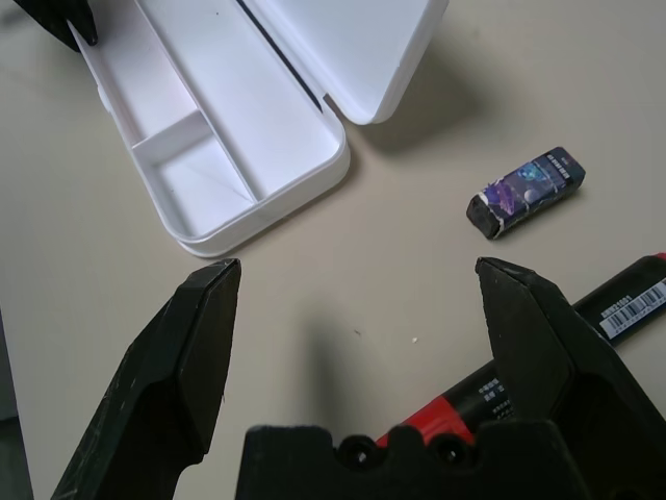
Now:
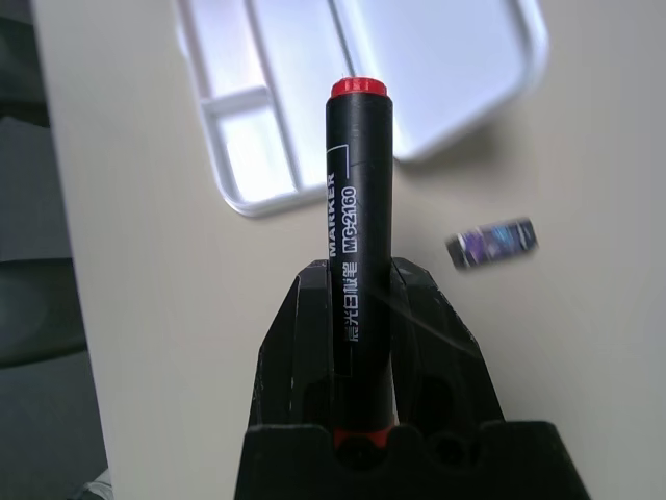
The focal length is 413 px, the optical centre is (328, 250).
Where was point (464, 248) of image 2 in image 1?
[490, 204]
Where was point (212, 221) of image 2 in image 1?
[165, 271]
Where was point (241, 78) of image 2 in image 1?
[173, 112]
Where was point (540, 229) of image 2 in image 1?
[581, 157]
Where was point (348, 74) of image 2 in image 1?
[287, 70]
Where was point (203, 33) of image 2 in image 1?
[127, 86]
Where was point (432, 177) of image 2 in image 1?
[420, 145]
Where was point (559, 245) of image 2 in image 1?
[615, 167]
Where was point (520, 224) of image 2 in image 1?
[551, 154]
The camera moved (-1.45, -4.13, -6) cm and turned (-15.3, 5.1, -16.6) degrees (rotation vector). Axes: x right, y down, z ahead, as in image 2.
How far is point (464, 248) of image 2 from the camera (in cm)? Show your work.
Match in image 1: (490, 204)
Lens distortion: small
With the camera's turn undone = (490, 204) rotated by (15.3, -5.1, 16.6) degrees = (479, 137)
Parallax in y = 137 - 248 = -111 px
Pixels from centre = 137 - 250 = -113 px
Depth = (focal length * move down - pixels from centre * move ahead) / parallax = (413 * (-4.13) - (-113) * (-6)) / (-111) = (-1705.69 - 678) / (-111) = -2383.69 / (-111) = 21.5 cm
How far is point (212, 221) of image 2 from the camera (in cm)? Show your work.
Match in image 1: (165, 271)
Lens distortion: small
With the camera's turn undone = (165, 271) rotated by (15.3, -5.1, 16.6) degrees = (131, 102)
Parallax in y = 102 - 221 = -119 px
Pixels from centre = 102 - 250 = -148 px
Depth = (focal length * move down - pixels from centre * move ahead) / parallax = (413 * (-4.13) - (-148) * (-6)) / (-119) = (-1705.69 - 888) / (-119) = -2593.69 / (-119) = 21.8 cm
